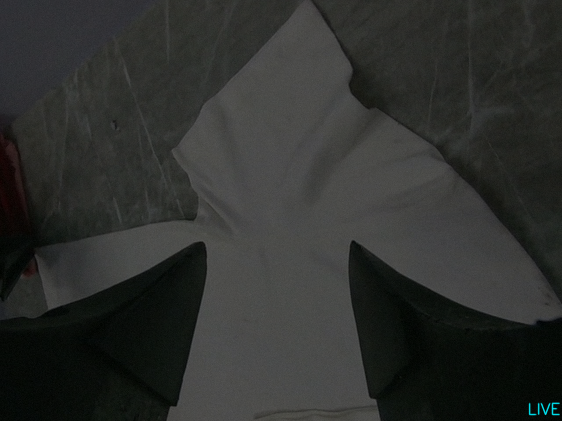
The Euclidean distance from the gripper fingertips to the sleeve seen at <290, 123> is 5.8 inches.
